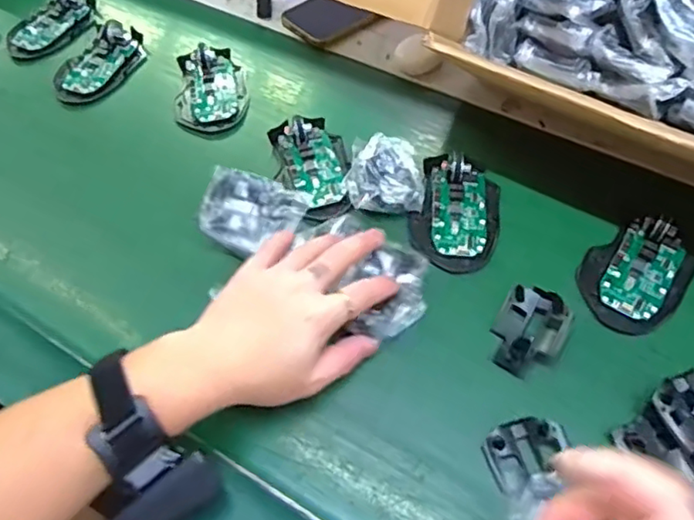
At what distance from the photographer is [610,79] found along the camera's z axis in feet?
1.652

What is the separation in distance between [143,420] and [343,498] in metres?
0.141

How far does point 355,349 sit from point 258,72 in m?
0.336

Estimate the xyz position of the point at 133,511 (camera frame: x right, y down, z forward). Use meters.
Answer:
(-0.126, 0.147, 0.375)

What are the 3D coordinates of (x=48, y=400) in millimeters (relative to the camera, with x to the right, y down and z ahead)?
(-170, 79, 357)

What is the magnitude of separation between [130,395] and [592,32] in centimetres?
44.0

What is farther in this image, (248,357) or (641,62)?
(641,62)

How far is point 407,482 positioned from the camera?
0.418 meters

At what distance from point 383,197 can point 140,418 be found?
25.7 centimetres

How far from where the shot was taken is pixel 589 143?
0.580 meters

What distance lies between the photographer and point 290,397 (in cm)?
41.9

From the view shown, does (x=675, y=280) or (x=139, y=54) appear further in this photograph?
(x=139, y=54)

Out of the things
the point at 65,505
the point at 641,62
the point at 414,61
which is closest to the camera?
the point at 65,505

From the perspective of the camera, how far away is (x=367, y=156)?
1.746ft

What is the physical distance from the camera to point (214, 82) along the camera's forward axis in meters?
0.612

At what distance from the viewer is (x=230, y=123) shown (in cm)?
59.5

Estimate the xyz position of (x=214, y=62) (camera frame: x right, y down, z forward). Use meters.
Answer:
(-0.138, -0.208, 0.625)

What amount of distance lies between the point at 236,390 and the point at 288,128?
269mm

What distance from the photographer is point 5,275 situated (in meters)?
0.504

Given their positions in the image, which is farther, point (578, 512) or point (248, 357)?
point (248, 357)

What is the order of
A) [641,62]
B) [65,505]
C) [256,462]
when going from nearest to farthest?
[65,505], [256,462], [641,62]

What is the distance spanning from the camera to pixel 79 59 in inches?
25.08

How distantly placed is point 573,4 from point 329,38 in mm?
274
